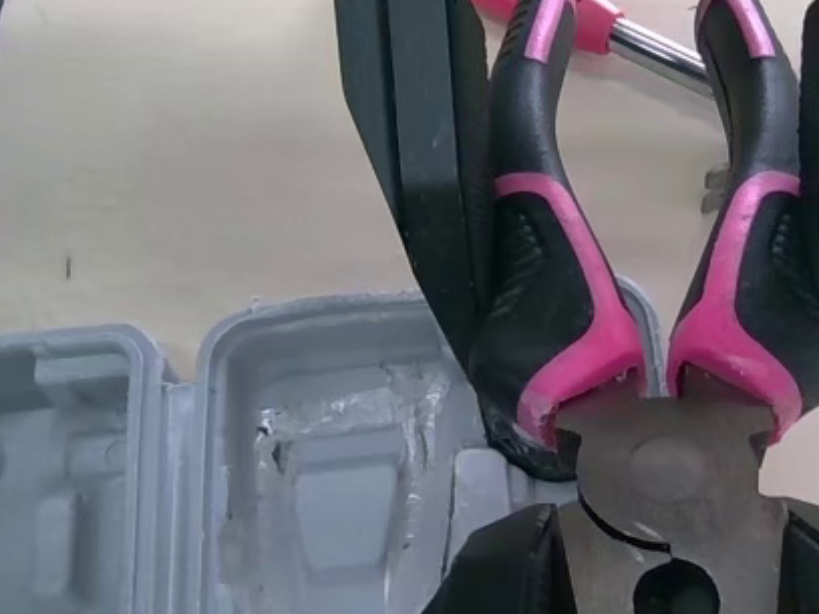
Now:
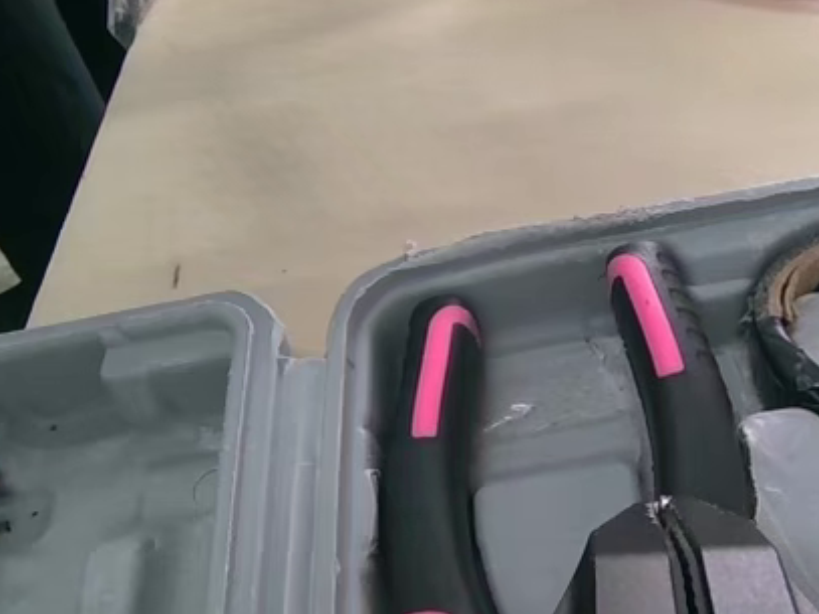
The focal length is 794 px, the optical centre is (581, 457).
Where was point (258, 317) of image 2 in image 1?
[146, 350]
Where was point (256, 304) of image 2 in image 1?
[144, 339]
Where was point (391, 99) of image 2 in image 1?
[250, 111]
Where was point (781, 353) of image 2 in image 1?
[492, 409]
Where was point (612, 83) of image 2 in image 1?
hidden
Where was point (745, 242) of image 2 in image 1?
hidden
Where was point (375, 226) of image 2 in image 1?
[234, 242]
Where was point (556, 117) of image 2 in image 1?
hidden
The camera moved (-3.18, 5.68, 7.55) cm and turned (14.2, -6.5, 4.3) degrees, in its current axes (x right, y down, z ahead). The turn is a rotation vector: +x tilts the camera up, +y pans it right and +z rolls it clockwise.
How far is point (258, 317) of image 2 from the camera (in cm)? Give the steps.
Match in image 1: (146, 350)
Lens distortion: small
Corrected for the turn = (146, 350) rotated by (-14.2, 6.5, -4.3) degrees = (257, 576)
Parallax in y = 576 - 317 = 259 px
Pixels from centre = 576 - 457 = 119 px
Depth = (focal length · move down - pixels from centre · move ahead) / parallax = (794 · 5.68 - 119 · 7.55) / 259 = (4509.92 - 898.45) / 259 = 3611.47 / 259 = 13.9 cm
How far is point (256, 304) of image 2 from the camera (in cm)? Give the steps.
Match in image 1: (144, 339)
Lens distortion: small
Corrected for the turn = (144, 339) rotated by (-14.2, 6.5, -4.3) degrees = (256, 566)
Parallax in y = 566 - 304 = 262 px
Pixels from centre = 566 - 457 = 109 px
Depth = (focal length · move down - pixels from centre · move ahead) / parallax = (794 · 5.68 - 109 · 7.55) / 262 = (4509.92 - 822.95) / 262 = 3686.97 / 262 = 14.1 cm
